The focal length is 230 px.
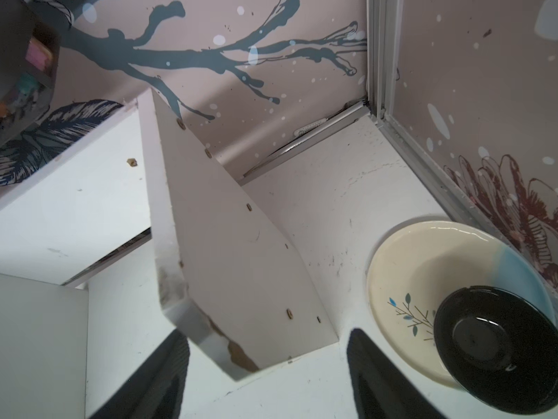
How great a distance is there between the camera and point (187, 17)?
34.1cm

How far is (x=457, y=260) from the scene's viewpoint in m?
0.367

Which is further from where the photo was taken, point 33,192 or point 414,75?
point 414,75

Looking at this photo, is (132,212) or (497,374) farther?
(497,374)

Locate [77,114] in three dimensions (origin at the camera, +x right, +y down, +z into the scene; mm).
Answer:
(-349, -154, 384)

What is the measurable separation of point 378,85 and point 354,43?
94 millimetres

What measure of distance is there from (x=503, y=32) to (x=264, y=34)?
0.316m

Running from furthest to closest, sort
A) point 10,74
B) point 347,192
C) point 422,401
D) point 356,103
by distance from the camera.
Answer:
point 356,103
point 347,192
point 10,74
point 422,401

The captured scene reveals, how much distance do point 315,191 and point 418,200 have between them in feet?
0.596

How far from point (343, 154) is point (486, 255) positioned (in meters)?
0.279

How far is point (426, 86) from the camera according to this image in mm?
410

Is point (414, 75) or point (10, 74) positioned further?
point (414, 75)

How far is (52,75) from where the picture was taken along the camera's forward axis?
21.1 cm

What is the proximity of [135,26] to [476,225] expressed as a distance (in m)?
0.606

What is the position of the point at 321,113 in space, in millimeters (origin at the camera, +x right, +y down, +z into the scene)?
(101, -218, 578)

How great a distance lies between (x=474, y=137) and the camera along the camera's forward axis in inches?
14.46

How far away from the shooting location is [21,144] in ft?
1.273

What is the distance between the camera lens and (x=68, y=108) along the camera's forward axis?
0.371m

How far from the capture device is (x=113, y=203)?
0.653ft

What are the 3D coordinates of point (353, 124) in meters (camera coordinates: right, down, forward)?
(0.162, -0.174, 0.529)

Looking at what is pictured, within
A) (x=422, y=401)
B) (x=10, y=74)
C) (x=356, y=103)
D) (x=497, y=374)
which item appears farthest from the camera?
(x=356, y=103)

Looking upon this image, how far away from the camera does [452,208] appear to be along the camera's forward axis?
1.369ft

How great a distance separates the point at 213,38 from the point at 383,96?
0.371 m
